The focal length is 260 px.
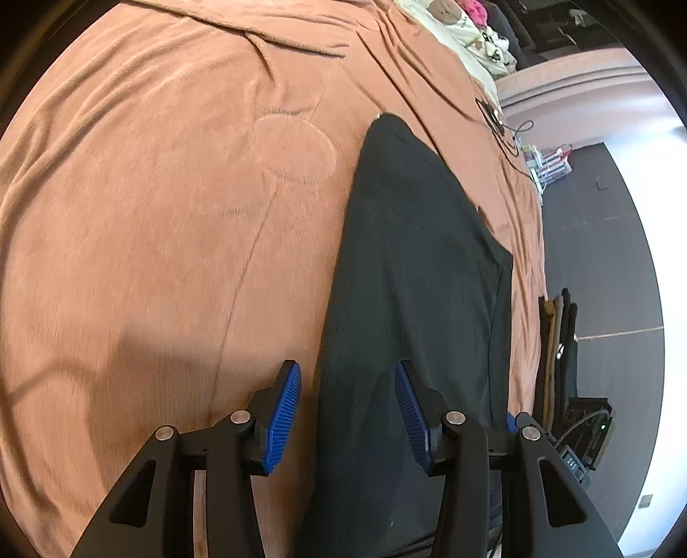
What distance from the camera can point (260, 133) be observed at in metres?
0.106

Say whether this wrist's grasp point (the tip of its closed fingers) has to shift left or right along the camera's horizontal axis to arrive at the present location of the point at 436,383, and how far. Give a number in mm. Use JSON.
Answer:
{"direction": "right", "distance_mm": 63}

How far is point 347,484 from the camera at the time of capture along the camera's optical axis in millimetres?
111

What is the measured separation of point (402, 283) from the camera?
0.157 meters

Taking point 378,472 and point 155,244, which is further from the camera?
point 378,472

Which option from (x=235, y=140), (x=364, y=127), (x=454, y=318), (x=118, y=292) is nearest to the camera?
(x=118, y=292)

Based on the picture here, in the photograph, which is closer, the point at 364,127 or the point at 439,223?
the point at 364,127

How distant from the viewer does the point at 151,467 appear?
47mm

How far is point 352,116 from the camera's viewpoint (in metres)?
0.159

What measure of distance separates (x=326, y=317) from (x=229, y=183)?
7.4cm

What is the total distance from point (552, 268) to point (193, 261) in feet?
5.913

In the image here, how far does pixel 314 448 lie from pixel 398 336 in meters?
0.077

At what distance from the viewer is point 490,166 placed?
15.79 inches

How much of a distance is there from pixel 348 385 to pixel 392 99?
265 millimetres

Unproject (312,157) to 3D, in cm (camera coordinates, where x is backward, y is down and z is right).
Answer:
(-12.5, -7.5, -1.7)

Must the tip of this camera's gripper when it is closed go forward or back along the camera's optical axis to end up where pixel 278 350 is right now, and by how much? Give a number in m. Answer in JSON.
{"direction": "back", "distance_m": 0.025}

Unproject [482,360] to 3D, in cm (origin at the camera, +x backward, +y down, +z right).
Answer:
(-22.2, 5.8, 13.0)

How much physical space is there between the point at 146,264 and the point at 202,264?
21mm

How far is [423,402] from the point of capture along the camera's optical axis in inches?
3.26

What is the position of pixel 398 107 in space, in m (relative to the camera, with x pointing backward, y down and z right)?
(-0.213, -0.194, 0.054)

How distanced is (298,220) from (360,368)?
0.077 m

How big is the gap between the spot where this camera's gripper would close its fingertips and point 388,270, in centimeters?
6.0

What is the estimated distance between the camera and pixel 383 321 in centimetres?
14.3

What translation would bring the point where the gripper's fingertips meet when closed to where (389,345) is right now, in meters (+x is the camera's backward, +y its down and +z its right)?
(-0.013, -0.009, 0.025)

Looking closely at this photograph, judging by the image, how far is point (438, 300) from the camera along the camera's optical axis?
183 mm

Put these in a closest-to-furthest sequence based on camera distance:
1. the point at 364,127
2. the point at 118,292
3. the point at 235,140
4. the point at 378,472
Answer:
the point at 118,292 → the point at 235,140 → the point at 378,472 → the point at 364,127
